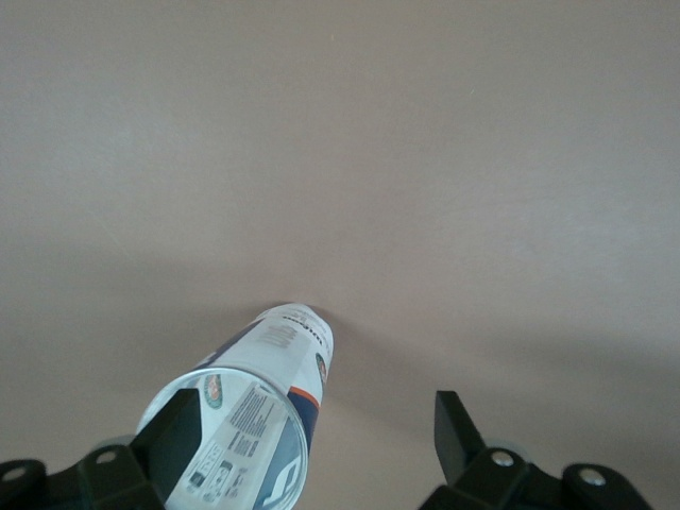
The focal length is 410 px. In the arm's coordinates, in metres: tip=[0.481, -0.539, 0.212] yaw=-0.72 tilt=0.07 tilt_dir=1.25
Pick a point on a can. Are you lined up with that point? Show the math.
Can: at (260, 385)
Spot straight below the gripper: (339, 321)
Gap right in the image ≈ -0.028 m
Gap up in the image ≈ 0.006 m, after correcting for the viewing angle (in raw pixels, the point is below the landing spot)
Image right, in the arm's axes = (cos(yaw), sin(yaw)) = (cos(-0.72), sin(-0.72)) = (0.752, -0.659)
Image up, in the arm's axes = (-sin(yaw), cos(yaw)) = (0.659, 0.752)
Move = gap right * image right + gap up * image up = -0.028 * (0.752, -0.659) + 0.006 * (0.659, 0.752) = (-0.017, 0.023) m
New position = tip + move = (0.481, -0.539) + (-0.017, 0.023) = (0.464, -0.516) m
Distance to move = sqrt((-0.017)^2 + 0.023^2) = 0.029 m
Lined up (within 0.02 m)? 0.029 >= 0.02, so no
